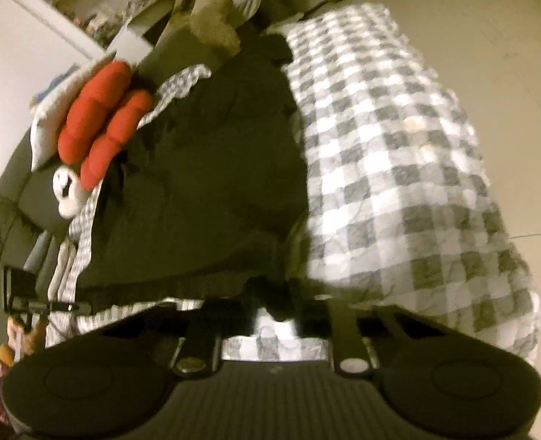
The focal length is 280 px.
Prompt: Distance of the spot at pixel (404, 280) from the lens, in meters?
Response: 0.123 m

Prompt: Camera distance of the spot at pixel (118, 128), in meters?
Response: 0.643 m

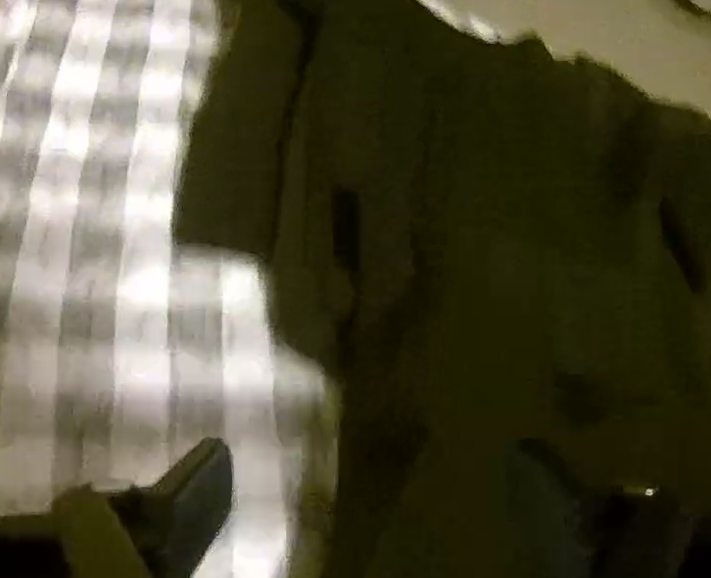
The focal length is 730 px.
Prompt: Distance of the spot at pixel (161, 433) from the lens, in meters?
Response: 0.201 m

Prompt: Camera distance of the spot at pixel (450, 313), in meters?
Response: 0.248 m

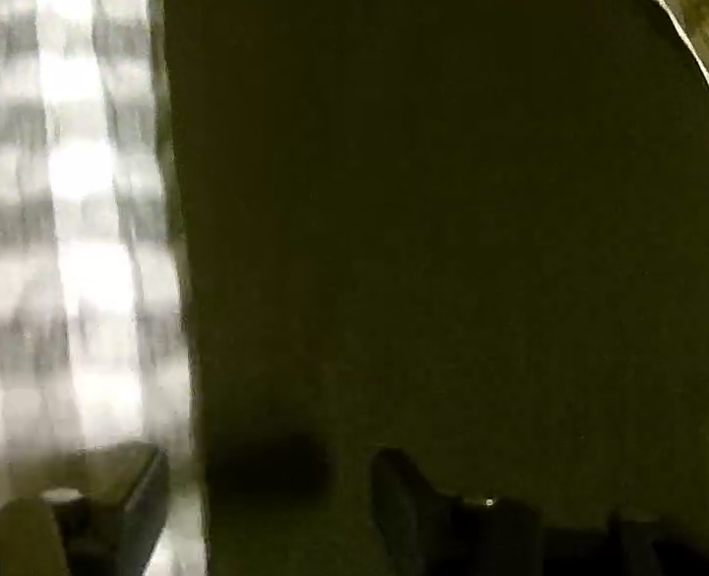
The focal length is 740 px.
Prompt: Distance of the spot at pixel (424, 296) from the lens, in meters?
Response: 0.218 m

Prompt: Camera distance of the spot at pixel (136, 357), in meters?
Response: 0.159 m

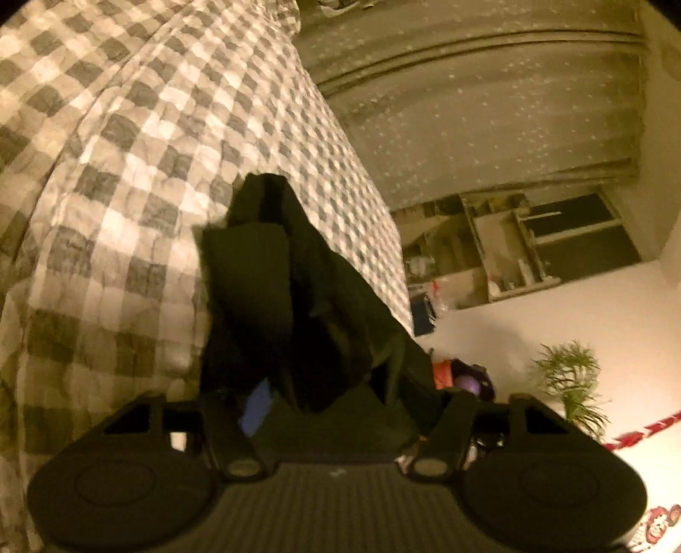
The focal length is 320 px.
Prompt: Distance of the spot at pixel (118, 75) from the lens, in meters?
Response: 0.096 m

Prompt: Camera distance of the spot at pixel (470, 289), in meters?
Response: 2.065 m

